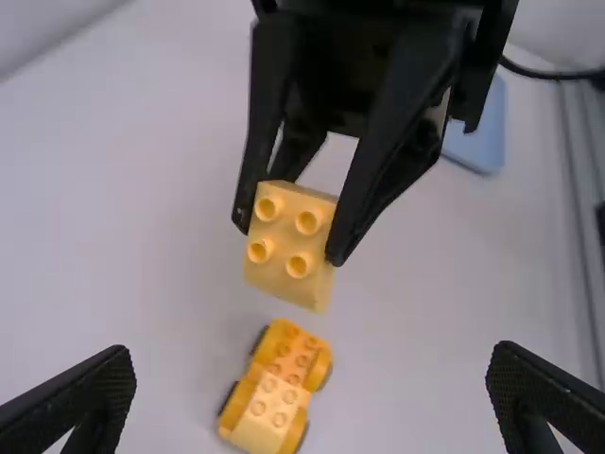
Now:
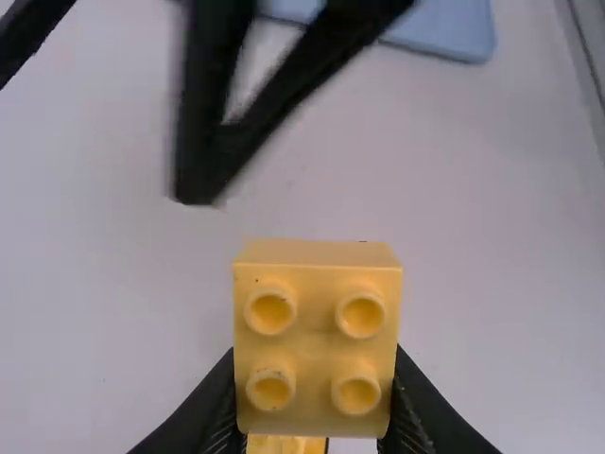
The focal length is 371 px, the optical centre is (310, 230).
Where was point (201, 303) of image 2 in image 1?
[232, 304]
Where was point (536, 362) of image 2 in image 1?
[489, 424]
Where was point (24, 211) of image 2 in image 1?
[117, 200]
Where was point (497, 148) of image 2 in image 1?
[493, 244]
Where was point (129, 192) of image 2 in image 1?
[197, 206]
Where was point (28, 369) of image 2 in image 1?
[94, 318]
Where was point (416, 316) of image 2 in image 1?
[397, 359]
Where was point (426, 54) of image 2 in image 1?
[450, 155]
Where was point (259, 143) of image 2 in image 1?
moved
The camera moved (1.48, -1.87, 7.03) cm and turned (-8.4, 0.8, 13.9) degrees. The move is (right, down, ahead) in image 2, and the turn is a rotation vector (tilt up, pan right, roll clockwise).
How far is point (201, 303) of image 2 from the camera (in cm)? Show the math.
Match in image 1: (232, 304)
Lens distortion: small
Corrected for the turn = (232, 304) rotated by (8.4, -0.8, -13.9) degrees = (242, 266)
Disparity in x = 242 - 201 = 41 px
Pixels from centre = 242 - 310 = -68 px
Depth = (focal length * move right - pixels from centre * move ahead) / disparity = (371 * 1.48 - (-68) * 7.03) / 41 = (549.08 - (-478.04)) / 41 = 1027.12 / 41 = 25.1 cm
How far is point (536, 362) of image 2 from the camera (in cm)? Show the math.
Match in image 1: (489, 424)
Lens distortion: small
Corrected for the turn = (489, 424) rotated by (8.4, -0.8, -13.9) degrees = (506, 315)
Disparity in y = 315 - 362 = -47 px
Pixels from centre = 315 - 230 = 85 px
Depth = (focal length * move down - pixels from centre * move ahead) / disparity = (371 * (-1.87) - 85 * 7.03) / (-47) = (-693.77 - 597.55) / (-47) = -1291.32 / (-47) = 27.5 cm
